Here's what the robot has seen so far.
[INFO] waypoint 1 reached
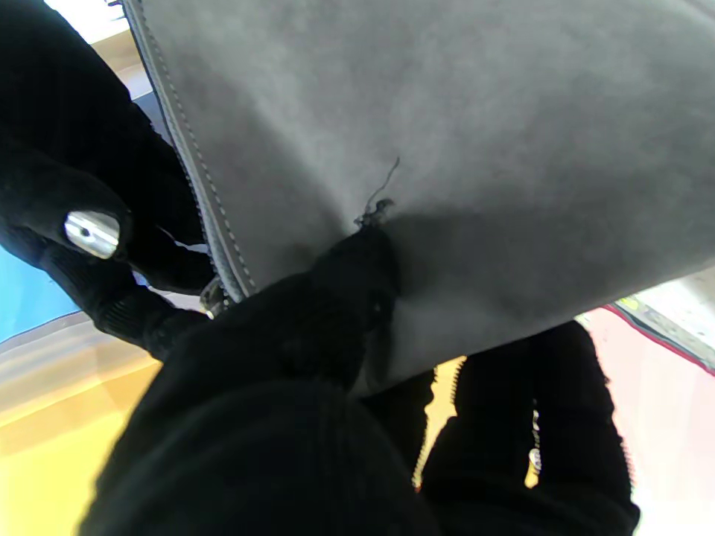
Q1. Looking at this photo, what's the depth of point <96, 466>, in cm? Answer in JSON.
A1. {"answer_cm": 46.4}

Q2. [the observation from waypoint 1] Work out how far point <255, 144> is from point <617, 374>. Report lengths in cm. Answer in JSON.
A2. {"answer_cm": 24.4}

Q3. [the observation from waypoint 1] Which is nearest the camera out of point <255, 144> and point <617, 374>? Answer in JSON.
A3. {"answer": "point <255, 144>"}

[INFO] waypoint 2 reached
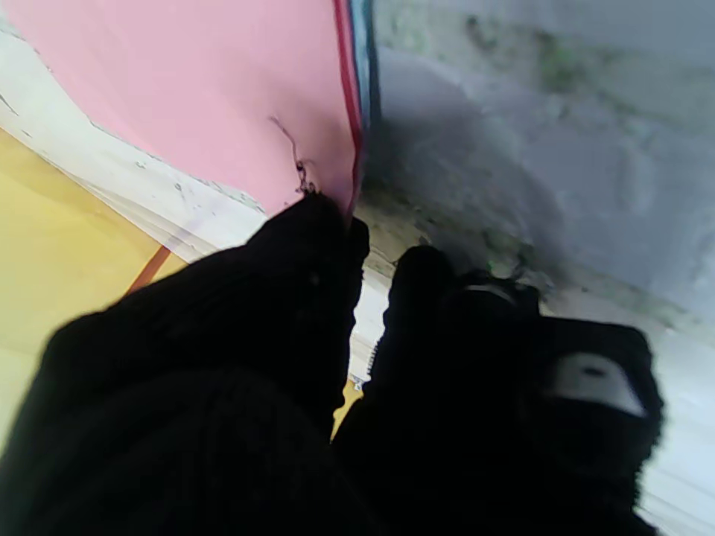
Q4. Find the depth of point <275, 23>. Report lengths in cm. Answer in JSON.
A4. {"answer_cm": 8.1}

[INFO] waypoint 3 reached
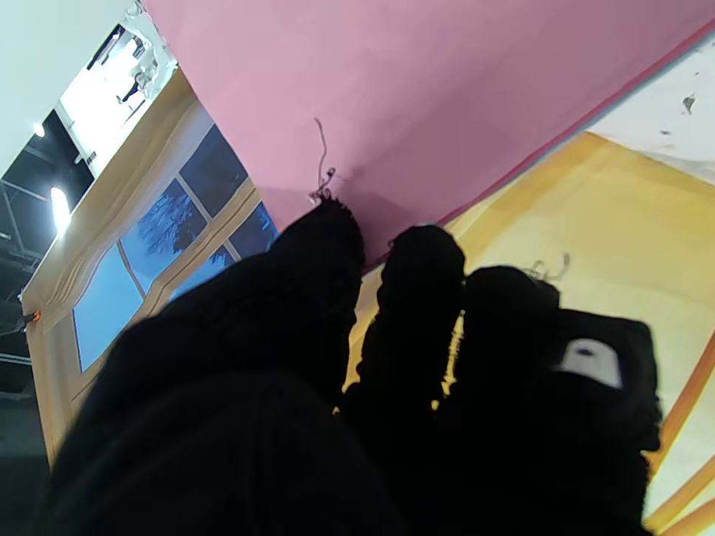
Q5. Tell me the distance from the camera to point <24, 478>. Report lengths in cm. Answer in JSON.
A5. {"answer_cm": 206.8}

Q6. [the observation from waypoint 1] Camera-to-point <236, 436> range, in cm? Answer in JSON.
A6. {"answer_cm": 5.2}

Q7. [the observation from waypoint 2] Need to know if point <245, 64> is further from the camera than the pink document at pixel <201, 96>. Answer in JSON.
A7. {"answer": false}

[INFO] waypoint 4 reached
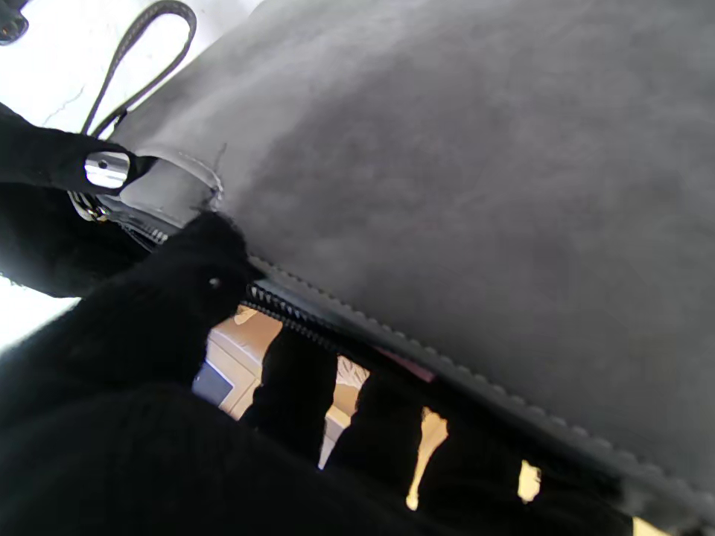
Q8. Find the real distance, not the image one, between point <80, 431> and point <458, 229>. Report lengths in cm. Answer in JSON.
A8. {"answer_cm": 8.2}

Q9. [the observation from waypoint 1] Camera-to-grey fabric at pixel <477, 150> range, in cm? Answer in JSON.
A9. {"answer_cm": 12.5}

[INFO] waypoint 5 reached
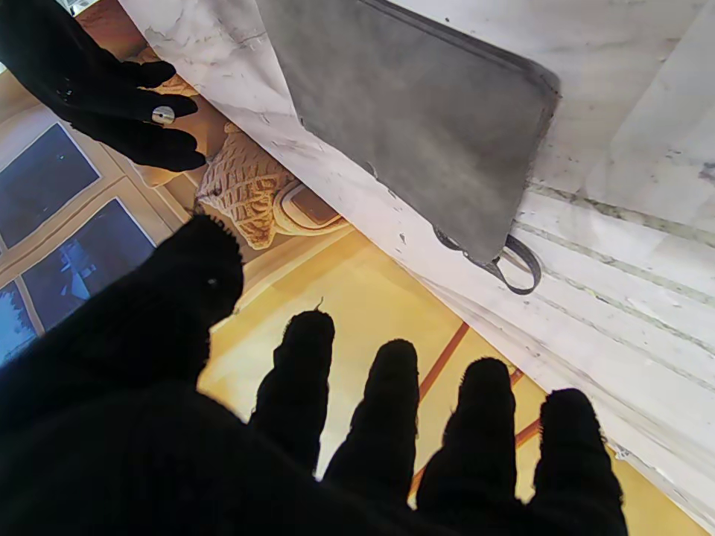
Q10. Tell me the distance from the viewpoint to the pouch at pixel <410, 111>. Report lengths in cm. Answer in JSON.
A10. {"answer_cm": 28.5}

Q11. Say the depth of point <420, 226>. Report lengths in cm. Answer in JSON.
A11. {"answer_cm": 43.1}

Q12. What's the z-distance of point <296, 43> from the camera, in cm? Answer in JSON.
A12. {"answer_cm": 34.1}

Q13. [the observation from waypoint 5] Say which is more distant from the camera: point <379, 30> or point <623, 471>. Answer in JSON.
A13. {"answer": "point <623, 471>"}

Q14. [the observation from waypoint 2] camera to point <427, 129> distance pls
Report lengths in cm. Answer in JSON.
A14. {"answer_cm": 8.3}

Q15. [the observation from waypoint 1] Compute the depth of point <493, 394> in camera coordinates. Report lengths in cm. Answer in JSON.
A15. {"answer_cm": 12.1}

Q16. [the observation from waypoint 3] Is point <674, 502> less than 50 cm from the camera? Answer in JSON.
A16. {"answer": true}

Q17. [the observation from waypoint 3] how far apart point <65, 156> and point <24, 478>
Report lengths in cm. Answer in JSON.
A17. {"answer_cm": 384.1}

